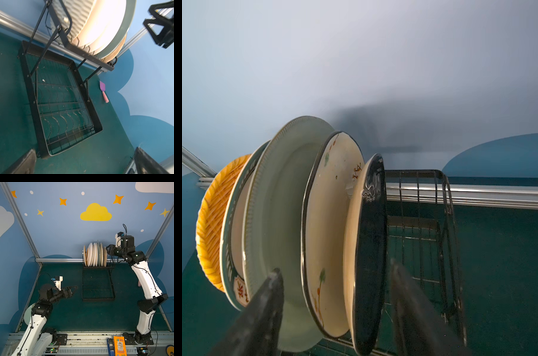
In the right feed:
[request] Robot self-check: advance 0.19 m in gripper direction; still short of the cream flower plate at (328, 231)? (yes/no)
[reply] no
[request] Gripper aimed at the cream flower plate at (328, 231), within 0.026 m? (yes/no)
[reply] no
